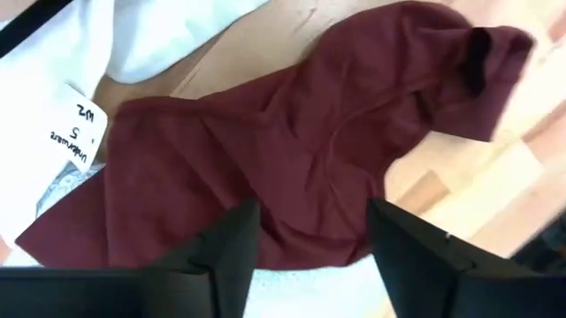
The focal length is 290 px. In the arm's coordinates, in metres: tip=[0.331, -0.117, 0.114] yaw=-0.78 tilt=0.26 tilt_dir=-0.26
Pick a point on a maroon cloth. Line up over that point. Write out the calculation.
Maroon cloth: pixel (292, 151)
Spot straight below the gripper: (283, 176)
Gap right in the image ≈ 0.007 m
Gap up in the image ≈ 0.013 m
Image right, in the arm's axes = (cos(yaw), sin(yaw)) = (cos(-0.78), sin(-0.78)) = (0.711, -0.703)
Image up, in the arm's axes = (-sin(yaw), cos(yaw)) = (0.703, 0.711)
Move = gap right * image right + gap up * image up = 0.007 * (0.711, -0.703) + 0.013 * (0.703, 0.711) = (0.014, 0.004) m
Goal = tip + move = (0.331, -0.117) + (0.014, 0.004) = (0.345, -0.113) m
Length of the move = sqrt(0.014^2 + 0.004^2) = 0.015 m
Lined up before the move (within 0.02 m)? 0.015 < 0.02, so yes
